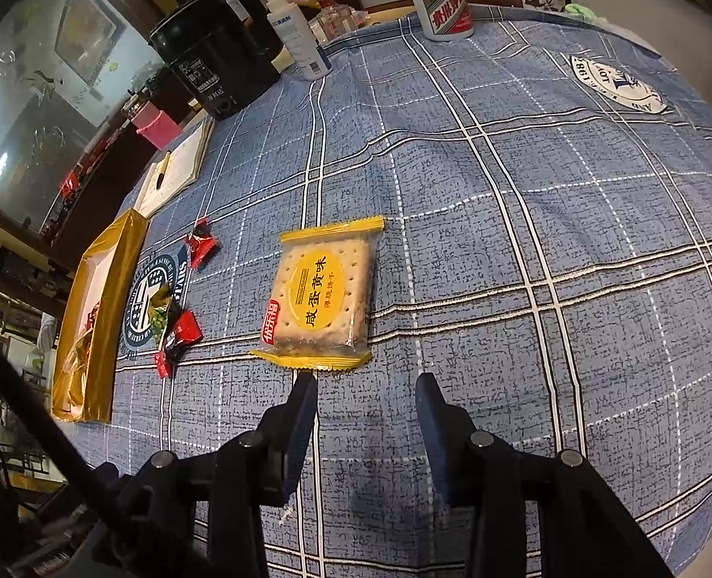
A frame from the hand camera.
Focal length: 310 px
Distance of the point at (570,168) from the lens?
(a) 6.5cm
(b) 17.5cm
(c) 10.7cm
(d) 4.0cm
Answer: b
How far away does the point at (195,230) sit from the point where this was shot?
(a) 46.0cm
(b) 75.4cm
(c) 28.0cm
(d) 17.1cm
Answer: c
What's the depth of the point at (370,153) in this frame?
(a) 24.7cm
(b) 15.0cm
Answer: a
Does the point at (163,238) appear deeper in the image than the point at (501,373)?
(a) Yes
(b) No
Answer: a
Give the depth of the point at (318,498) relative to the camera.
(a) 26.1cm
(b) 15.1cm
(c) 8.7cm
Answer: b
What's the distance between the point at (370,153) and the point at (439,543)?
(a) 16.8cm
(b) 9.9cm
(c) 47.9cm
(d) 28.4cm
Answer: d
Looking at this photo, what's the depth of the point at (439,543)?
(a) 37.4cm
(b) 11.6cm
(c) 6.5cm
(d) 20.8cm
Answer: b
